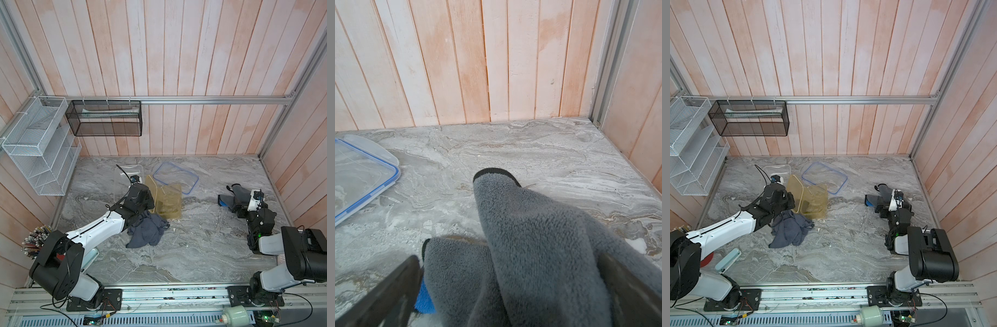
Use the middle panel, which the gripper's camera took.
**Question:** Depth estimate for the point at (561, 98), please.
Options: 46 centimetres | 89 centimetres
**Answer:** 46 centimetres

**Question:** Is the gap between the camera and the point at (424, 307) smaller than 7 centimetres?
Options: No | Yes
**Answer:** No

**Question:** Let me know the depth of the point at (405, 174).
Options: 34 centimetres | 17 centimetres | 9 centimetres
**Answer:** 34 centimetres

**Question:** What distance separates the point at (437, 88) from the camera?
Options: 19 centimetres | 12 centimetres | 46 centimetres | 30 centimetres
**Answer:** 46 centimetres

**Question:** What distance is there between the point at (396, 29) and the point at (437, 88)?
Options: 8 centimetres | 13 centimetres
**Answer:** 13 centimetres

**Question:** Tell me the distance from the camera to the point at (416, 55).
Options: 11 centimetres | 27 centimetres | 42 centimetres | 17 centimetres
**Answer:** 42 centimetres

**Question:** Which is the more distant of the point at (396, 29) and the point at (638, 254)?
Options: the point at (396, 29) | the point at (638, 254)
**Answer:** the point at (396, 29)

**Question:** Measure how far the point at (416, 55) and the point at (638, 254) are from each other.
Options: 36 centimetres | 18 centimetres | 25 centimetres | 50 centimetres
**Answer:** 50 centimetres

